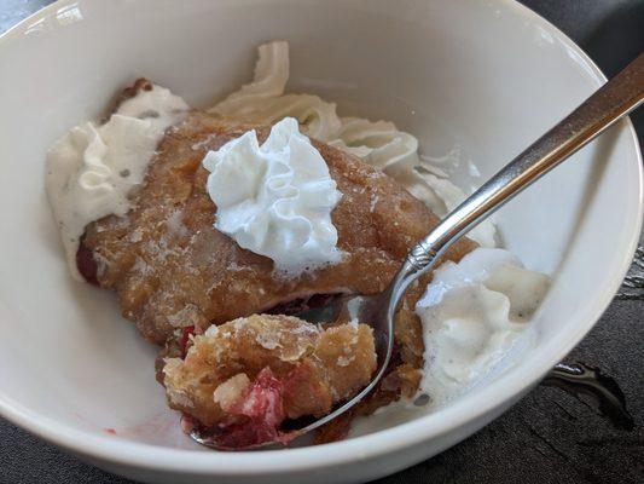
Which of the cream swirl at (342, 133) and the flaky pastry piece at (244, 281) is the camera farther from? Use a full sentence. For the cream swirl at (342, 133) versus the flaky pastry piece at (244, 281), the deeper object is the cream swirl.
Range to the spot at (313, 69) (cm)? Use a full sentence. In this image, the depth of the spot at (313, 69) is roughly 30.0cm.
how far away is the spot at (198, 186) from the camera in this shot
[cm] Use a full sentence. The estimated depth of the spot at (198, 186) from the camera is 25.6cm.
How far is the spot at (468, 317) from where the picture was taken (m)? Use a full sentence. In this image, the depth of the spot at (468, 317) is roughly 0.234m.
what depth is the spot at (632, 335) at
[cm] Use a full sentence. Looking through the camera, the spot at (632, 335) is about 25.3cm away.
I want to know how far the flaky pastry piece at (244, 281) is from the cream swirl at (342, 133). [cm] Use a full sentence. The straight-line distance between the flaky pastry piece at (244, 281) and the cream swirl at (342, 133) is 7.1cm.
